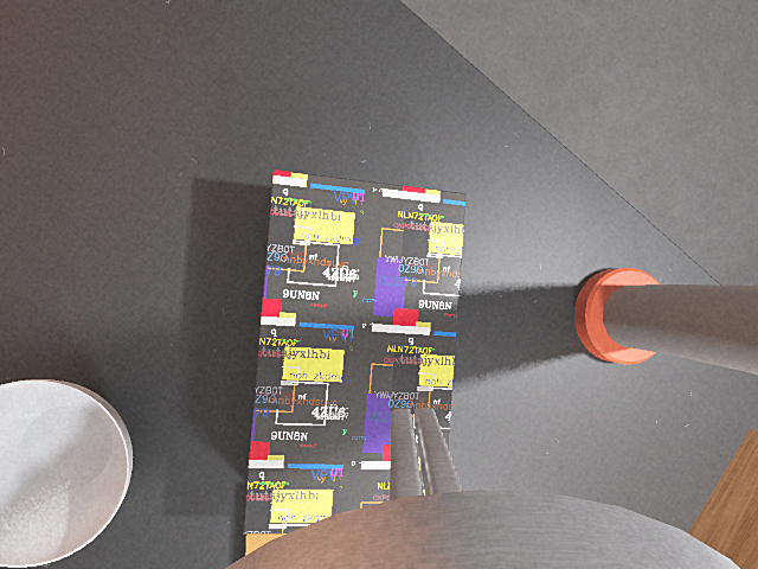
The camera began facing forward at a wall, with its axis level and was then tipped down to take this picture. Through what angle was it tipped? 79°
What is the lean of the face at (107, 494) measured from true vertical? 34°
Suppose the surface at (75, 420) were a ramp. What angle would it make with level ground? 0°
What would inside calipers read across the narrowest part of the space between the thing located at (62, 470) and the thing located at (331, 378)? 7.9 cm
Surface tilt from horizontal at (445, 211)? 0°
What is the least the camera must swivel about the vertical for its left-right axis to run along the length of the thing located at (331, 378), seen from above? 86°
